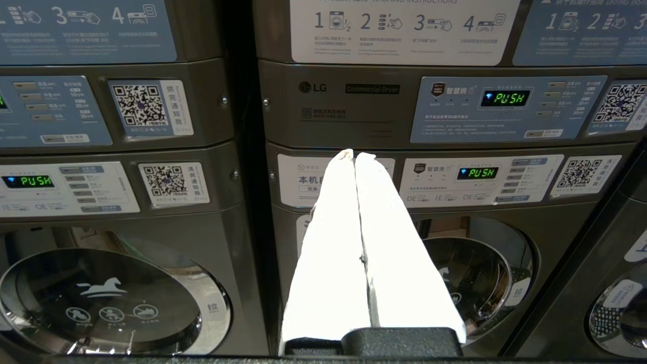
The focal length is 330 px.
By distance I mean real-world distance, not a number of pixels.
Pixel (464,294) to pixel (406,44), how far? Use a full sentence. The segment joining pixel (464,294) and pixel (406,44) has a length of 62.9 cm.
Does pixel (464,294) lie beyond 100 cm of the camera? no
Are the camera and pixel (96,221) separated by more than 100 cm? no
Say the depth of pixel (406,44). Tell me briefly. The camera is separated from pixel (406,44) by 43.2 cm.
